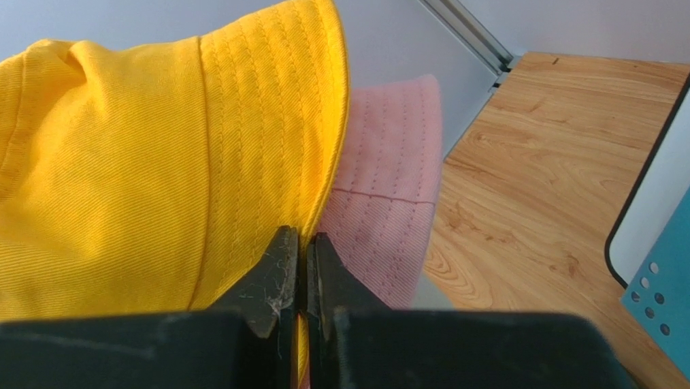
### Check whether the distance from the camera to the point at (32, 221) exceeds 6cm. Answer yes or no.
yes

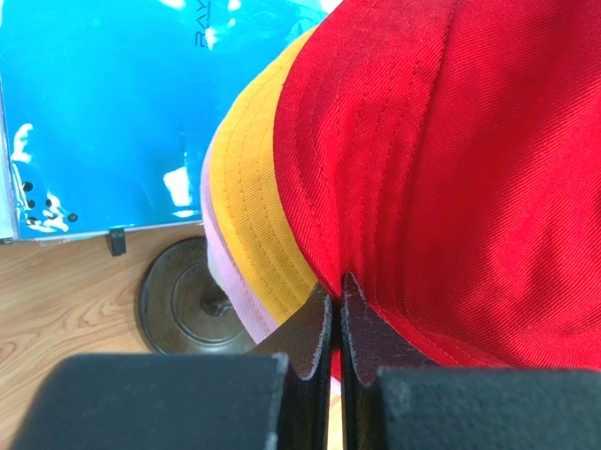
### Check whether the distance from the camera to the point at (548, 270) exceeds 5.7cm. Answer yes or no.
yes

